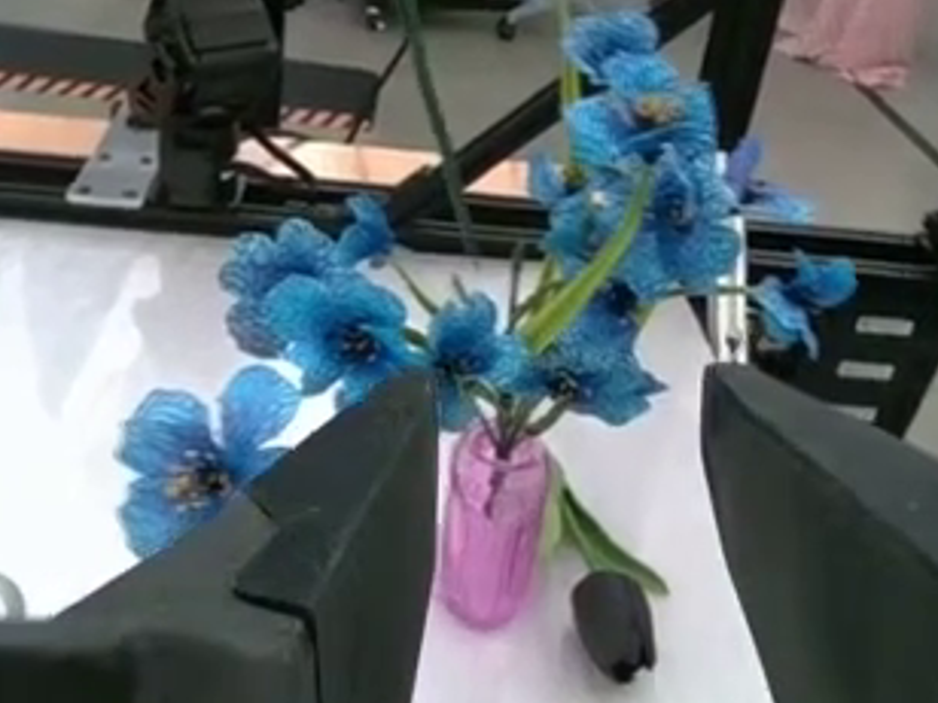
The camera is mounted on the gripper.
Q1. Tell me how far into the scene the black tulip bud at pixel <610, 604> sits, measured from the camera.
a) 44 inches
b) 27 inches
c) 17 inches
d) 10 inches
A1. c)

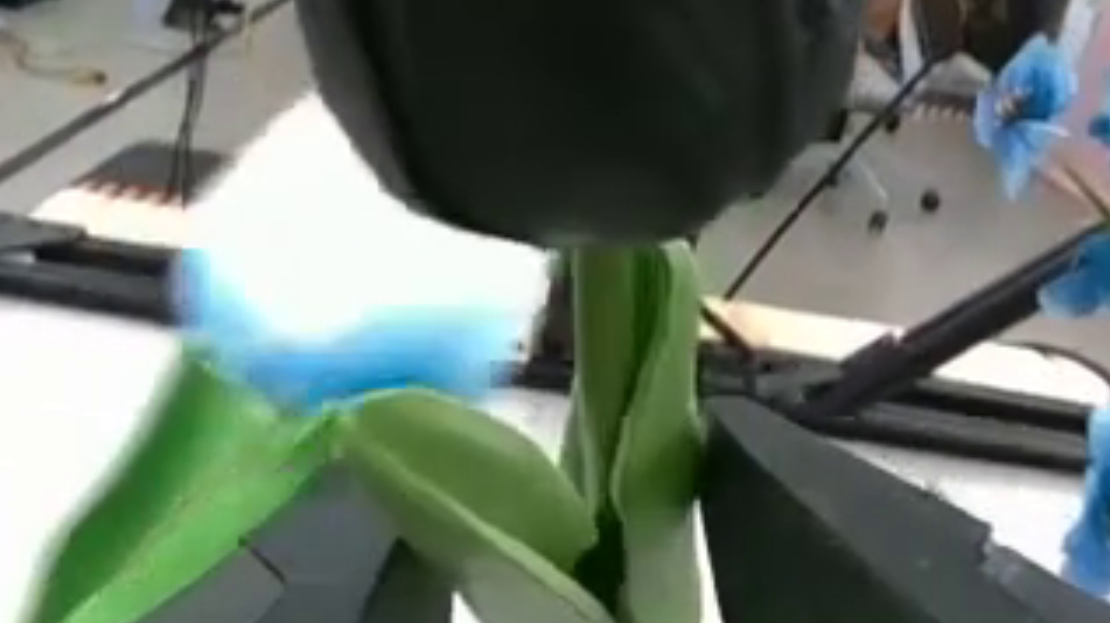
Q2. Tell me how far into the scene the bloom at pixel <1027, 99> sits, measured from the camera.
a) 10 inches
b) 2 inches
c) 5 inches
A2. a)

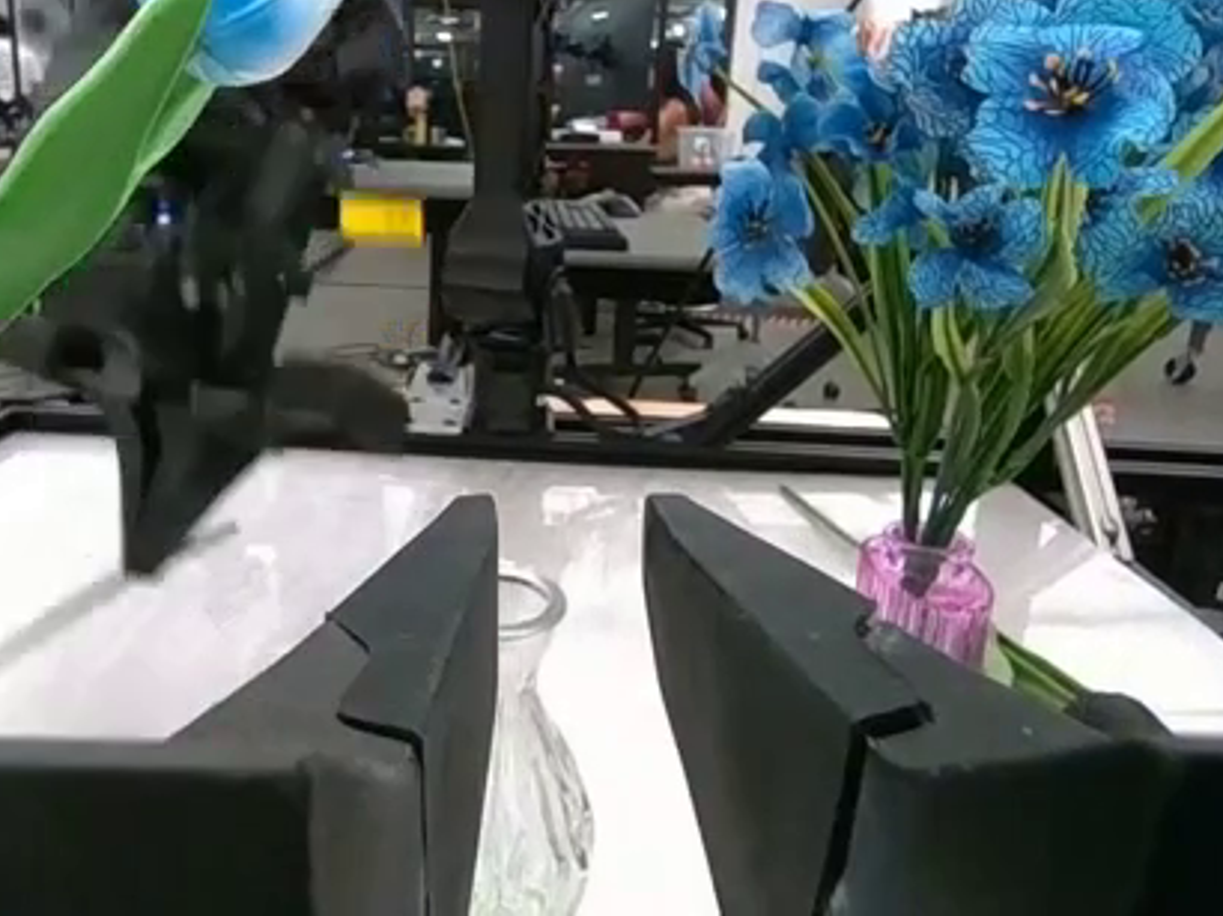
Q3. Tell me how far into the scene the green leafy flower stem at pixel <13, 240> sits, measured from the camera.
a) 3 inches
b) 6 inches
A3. b)

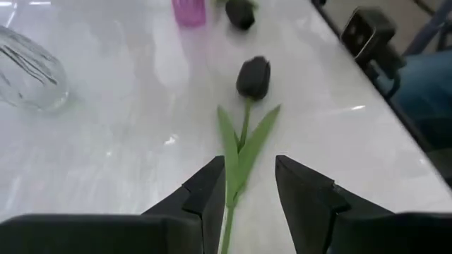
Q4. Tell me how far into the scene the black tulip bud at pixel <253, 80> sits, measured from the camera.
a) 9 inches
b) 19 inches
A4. a)

